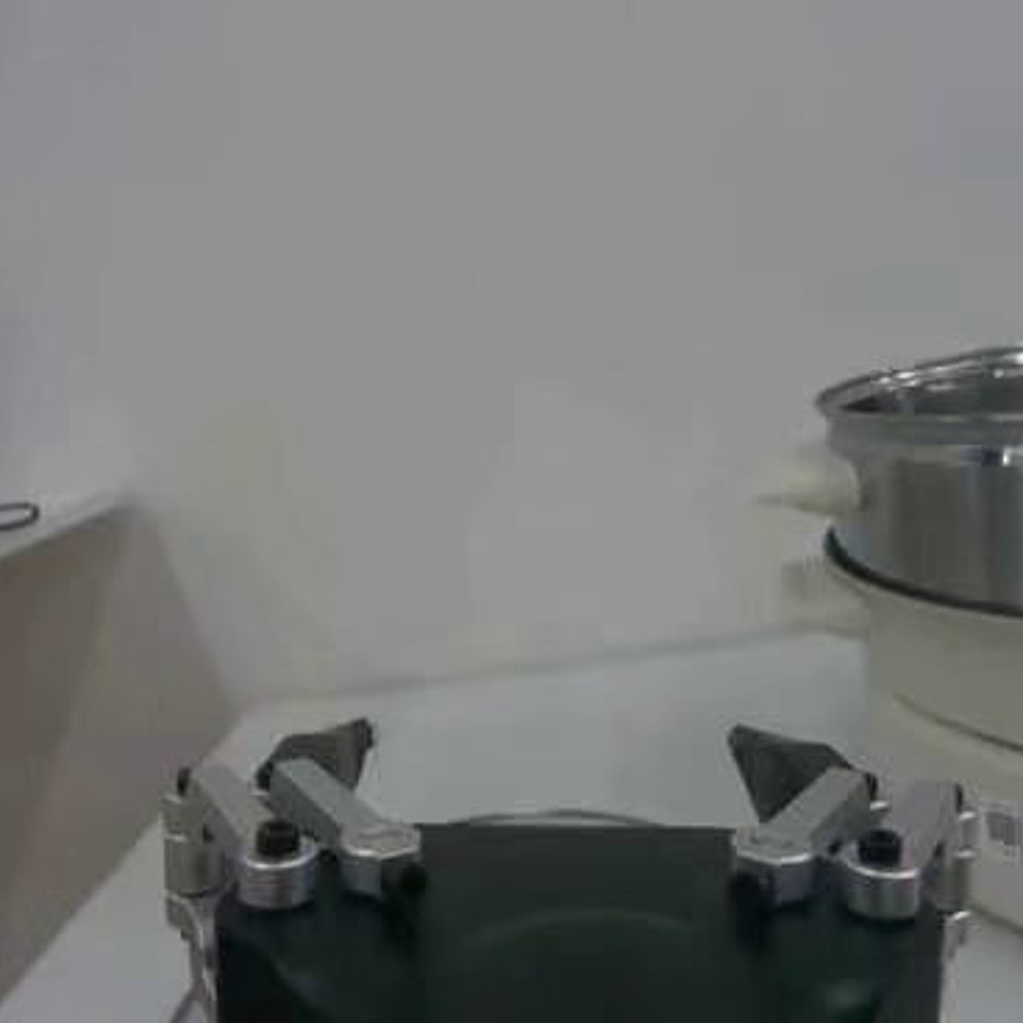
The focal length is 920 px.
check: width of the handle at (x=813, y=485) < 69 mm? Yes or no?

Yes

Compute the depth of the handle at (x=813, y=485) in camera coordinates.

41.1 cm

